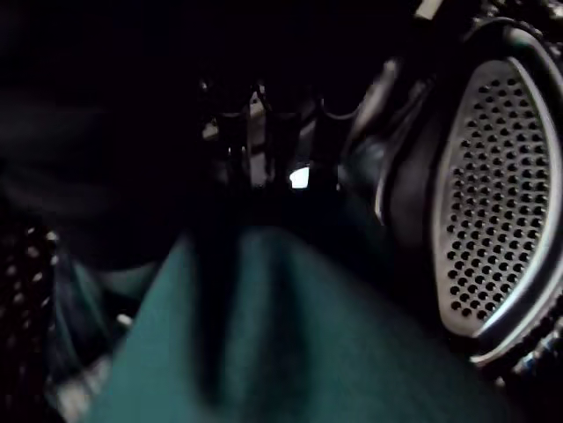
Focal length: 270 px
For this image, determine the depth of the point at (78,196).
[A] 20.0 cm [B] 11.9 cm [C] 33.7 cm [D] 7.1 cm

D

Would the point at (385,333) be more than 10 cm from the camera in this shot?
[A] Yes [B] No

B

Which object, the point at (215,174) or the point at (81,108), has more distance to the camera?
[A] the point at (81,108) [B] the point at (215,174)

B

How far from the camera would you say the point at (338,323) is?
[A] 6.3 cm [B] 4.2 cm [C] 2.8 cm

A

